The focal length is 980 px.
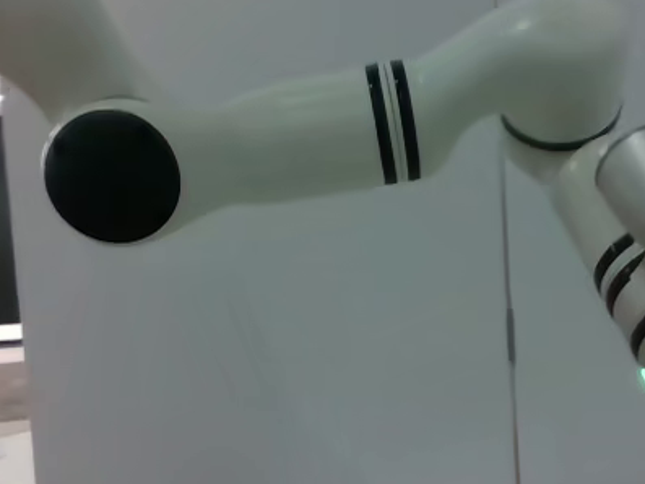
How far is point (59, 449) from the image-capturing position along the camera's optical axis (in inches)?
30.25

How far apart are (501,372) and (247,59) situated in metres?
0.309

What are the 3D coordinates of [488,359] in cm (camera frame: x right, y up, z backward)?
(12.9, -9.2, -75.6)

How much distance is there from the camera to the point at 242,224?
753 mm

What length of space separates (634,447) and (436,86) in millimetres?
420

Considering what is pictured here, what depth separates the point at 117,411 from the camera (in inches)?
30.12

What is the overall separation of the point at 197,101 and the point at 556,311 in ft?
1.044

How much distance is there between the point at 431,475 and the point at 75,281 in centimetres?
31.0

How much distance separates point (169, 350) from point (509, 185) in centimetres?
28.9

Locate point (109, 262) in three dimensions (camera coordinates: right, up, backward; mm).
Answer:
(-160, -16, -756)

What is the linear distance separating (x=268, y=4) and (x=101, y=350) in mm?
291

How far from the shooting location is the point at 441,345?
756 mm

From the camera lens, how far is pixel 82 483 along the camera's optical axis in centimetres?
76.9

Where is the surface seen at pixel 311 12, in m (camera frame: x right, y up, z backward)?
(-0.008, 0.173, -0.748)

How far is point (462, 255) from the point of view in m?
0.751

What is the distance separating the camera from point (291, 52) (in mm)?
750

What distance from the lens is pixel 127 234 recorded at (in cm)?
45.0

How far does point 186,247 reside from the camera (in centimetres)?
75.5
